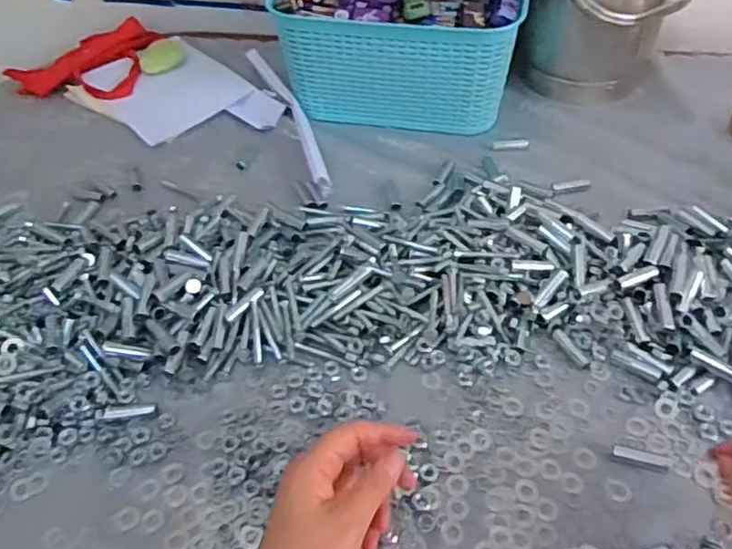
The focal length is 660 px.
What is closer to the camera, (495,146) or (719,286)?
(719,286)

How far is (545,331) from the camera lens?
0.560 m

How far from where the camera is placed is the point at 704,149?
728 millimetres

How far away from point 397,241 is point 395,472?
0.810 feet

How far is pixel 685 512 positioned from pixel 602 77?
52.3cm

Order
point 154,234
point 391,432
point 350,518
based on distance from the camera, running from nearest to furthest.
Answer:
point 350,518, point 391,432, point 154,234

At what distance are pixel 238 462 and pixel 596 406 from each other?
275 millimetres

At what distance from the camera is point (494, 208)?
2.077ft

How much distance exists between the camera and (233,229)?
647mm

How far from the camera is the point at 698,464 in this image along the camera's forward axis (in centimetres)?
48.3

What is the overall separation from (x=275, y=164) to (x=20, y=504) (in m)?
0.407

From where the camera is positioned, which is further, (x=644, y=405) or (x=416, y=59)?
(x=416, y=59)

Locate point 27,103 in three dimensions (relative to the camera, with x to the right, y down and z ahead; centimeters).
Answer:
(-43.0, -21.8, 82.2)

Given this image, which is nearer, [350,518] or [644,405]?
[350,518]

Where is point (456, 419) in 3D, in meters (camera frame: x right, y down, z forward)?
(0.069, 0.110, 0.514)

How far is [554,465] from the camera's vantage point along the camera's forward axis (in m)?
0.491

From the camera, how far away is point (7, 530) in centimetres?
47.3

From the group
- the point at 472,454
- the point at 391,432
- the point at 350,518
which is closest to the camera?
the point at 350,518

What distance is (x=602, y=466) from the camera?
488 millimetres

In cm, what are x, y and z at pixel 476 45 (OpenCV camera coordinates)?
(11.3, -23.5, 66.2)

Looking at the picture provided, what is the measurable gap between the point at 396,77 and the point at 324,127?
0.111 metres

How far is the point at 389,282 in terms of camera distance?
565 mm

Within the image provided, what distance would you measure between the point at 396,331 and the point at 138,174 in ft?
1.182
